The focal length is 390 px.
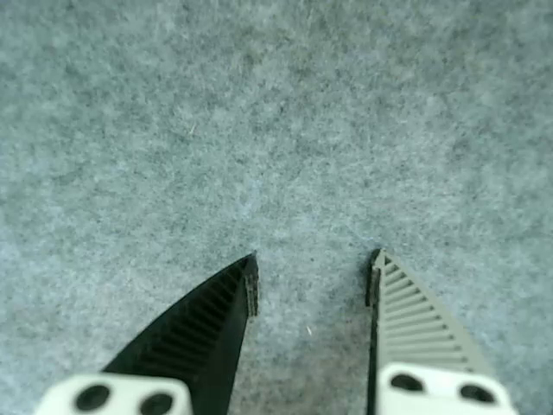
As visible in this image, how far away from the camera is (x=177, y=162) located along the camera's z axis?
146 mm

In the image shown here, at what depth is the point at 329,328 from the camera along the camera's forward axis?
0.522ft

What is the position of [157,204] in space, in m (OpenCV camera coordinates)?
(-0.045, 0.000, 0.150)

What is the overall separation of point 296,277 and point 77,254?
8.8 centimetres

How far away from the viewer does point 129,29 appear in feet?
0.448

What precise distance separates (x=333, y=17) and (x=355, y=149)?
0.045 m

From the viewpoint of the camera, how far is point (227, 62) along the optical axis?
0.137 meters

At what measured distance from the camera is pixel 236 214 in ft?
0.490

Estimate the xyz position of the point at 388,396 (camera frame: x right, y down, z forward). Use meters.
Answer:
(0.022, 0.037, 0.076)

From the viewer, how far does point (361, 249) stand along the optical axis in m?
0.150

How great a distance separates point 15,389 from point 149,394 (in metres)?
0.137

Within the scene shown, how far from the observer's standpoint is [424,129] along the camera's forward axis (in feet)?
0.457

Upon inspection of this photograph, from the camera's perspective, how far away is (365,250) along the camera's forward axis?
0.150 meters

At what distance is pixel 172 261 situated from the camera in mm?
155

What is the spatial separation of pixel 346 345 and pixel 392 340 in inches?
2.77

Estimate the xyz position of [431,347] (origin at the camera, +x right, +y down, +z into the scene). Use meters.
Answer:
(0.037, 0.033, 0.091)

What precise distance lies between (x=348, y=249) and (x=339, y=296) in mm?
20

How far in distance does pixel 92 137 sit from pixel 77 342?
0.283 ft
